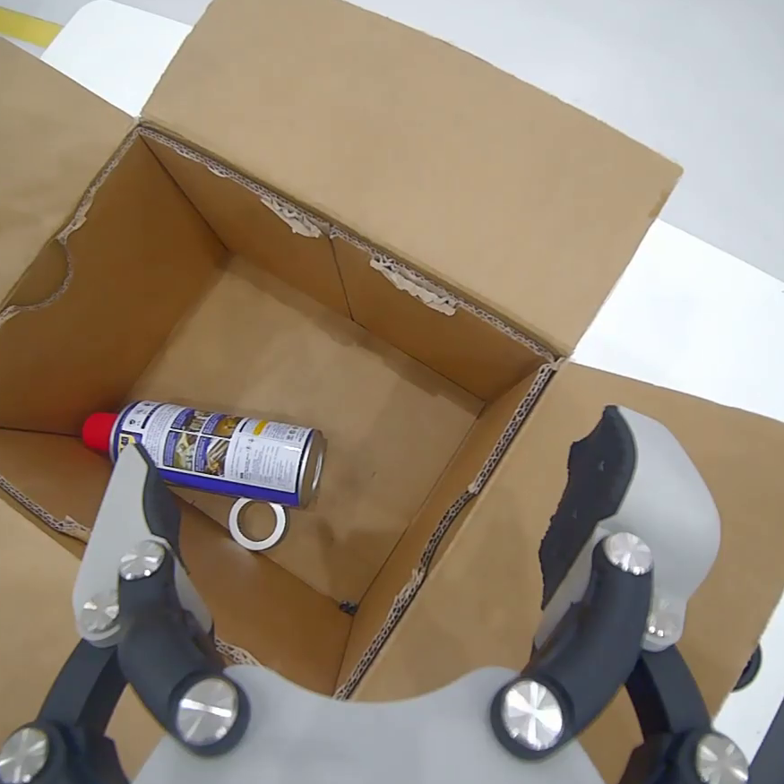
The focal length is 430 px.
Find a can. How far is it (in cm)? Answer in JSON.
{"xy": [241, 456], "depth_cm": 32.5}
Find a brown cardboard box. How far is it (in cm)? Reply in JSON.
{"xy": [344, 227], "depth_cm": 24.4}
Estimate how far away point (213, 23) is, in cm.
25.7
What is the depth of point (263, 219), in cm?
29.0
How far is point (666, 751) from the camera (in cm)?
6.5
